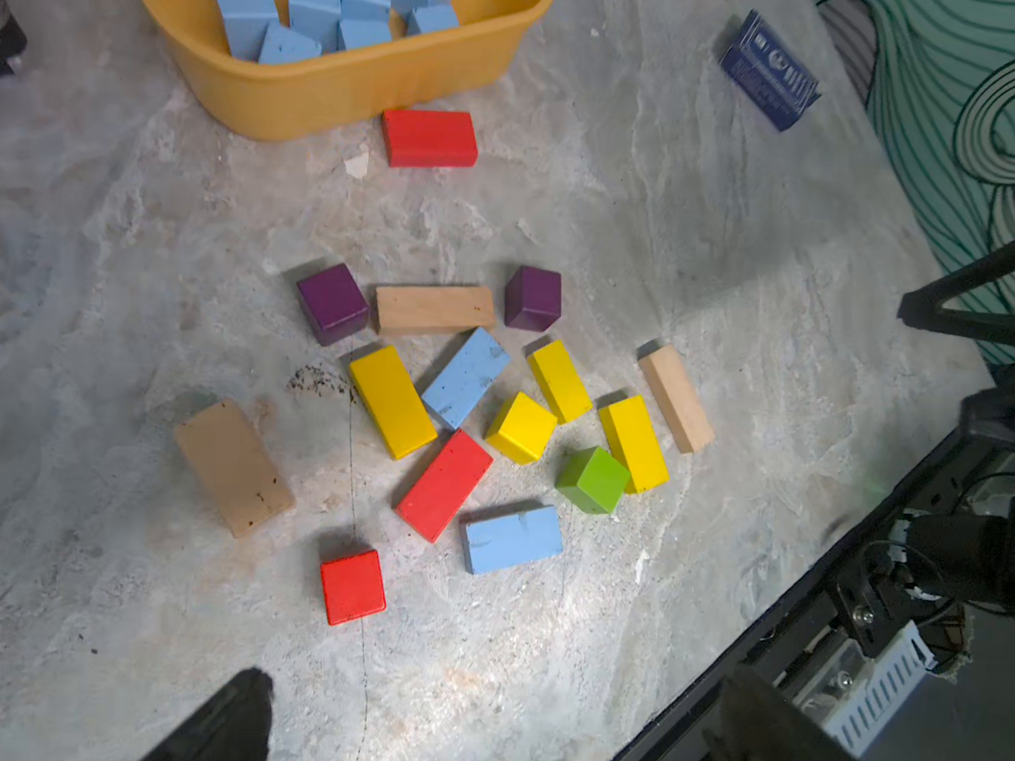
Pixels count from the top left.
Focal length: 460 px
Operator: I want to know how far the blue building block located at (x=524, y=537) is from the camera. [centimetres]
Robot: 28.6 cm
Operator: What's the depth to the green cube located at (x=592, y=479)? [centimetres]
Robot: 29.0 cm
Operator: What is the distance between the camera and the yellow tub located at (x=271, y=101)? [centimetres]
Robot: 24.8 cm
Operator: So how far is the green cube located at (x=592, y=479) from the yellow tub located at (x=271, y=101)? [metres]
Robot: 0.270 m
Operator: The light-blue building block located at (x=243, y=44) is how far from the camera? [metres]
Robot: 0.273 m
